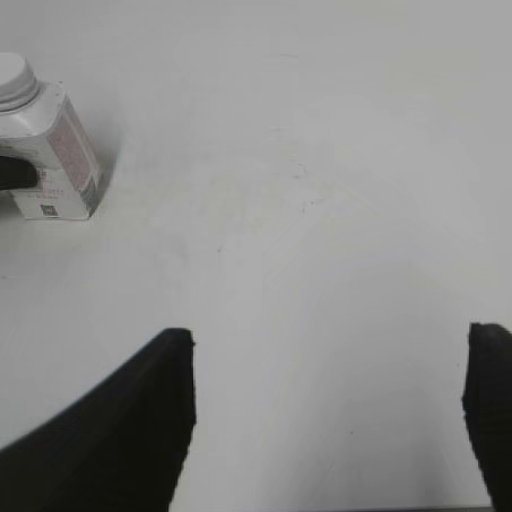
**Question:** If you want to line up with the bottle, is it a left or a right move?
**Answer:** left

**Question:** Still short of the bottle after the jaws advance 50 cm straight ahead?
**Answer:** no

